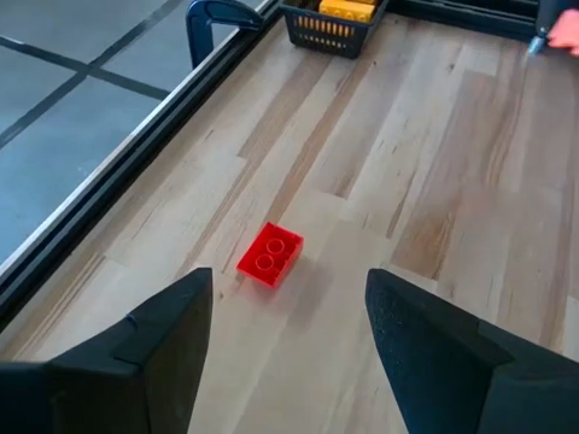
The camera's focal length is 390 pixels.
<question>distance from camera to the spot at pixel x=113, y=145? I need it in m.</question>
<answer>around 1.613 meters</answer>
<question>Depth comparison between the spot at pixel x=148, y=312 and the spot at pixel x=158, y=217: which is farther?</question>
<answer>the spot at pixel x=158, y=217</answer>
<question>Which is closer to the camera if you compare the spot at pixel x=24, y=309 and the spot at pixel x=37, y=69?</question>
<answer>the spot at pixel x=24, y=309</answer>
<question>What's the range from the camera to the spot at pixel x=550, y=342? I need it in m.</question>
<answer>around 0.282 meters</answer>
